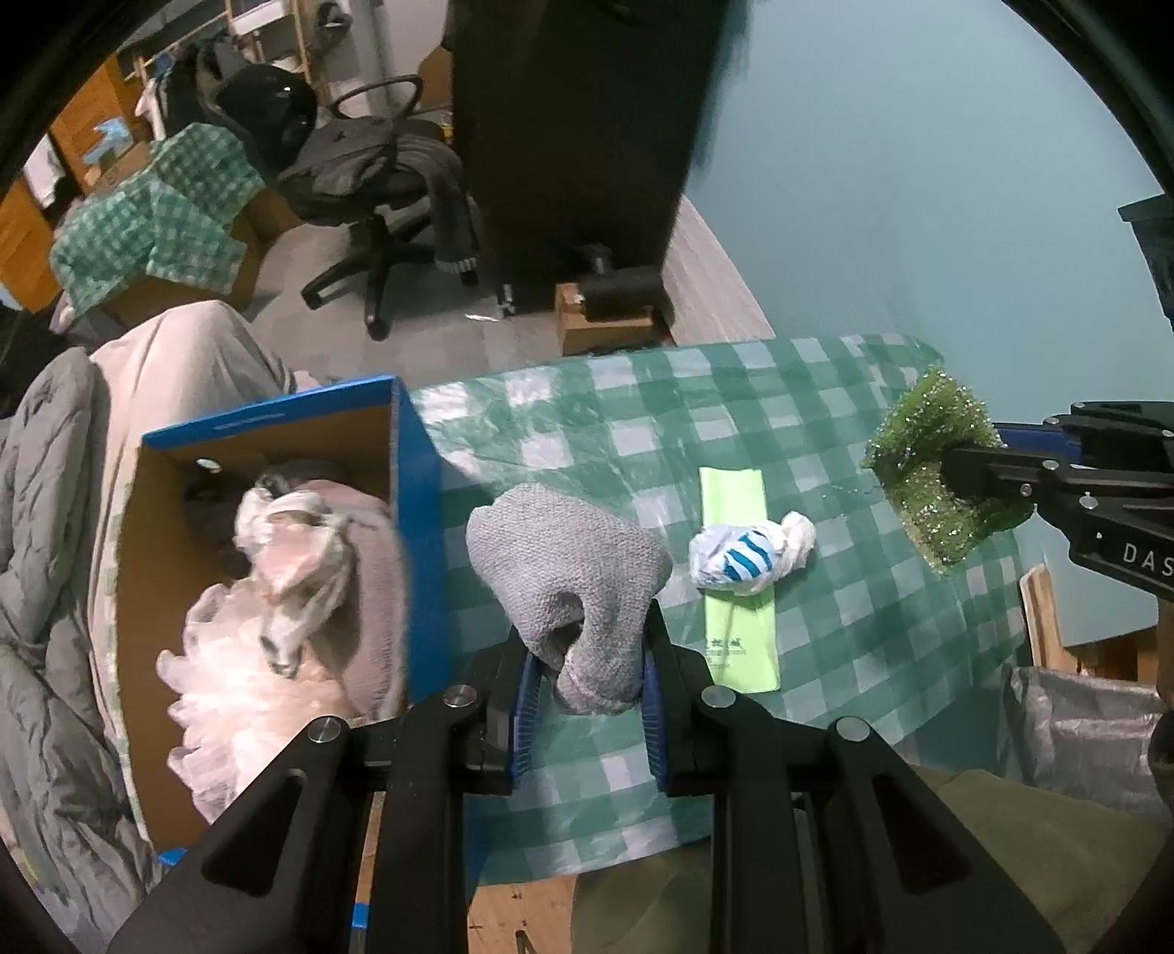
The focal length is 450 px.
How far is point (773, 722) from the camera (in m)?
0.065
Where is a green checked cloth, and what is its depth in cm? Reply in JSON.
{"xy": [882, 641], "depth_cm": 28.6}
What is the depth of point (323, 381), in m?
1.113
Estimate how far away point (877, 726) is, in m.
0.260
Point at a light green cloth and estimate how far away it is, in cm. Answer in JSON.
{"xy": [739, 624], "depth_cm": 28.8}
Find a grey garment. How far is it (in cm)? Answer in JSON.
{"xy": [556, 558], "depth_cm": 8.5}
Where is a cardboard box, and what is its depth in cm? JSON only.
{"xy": [365, 425], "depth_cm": 25.0}
